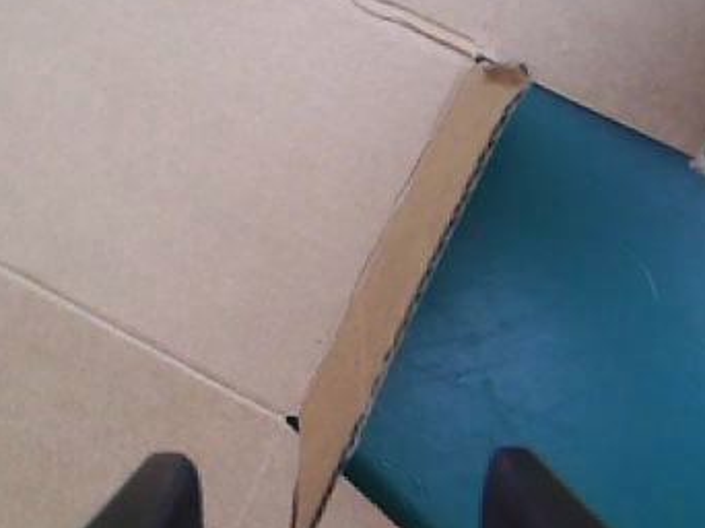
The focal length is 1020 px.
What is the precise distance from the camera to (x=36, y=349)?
275mm

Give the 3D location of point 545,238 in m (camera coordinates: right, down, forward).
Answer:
(0.046, -0.006, 0.244)

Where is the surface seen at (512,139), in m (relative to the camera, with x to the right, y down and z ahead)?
(0.038, -0.030, 0.243)

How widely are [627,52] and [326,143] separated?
7.3 cm

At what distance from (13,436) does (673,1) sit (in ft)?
0.666

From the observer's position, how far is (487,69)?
0.238 meters

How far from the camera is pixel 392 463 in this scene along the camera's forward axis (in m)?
0.261

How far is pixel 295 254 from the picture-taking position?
256mm

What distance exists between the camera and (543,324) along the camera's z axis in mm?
247

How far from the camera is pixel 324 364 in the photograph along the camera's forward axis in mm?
258

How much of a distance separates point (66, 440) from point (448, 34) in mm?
148

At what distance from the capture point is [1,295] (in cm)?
27.5

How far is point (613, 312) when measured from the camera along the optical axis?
244mm

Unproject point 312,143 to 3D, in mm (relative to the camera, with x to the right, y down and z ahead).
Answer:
(-10, -30, 252)

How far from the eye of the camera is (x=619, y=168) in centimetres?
24.0

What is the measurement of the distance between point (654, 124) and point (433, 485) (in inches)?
4.06

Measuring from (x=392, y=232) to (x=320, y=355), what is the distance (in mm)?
38

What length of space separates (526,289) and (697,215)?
4.2cm
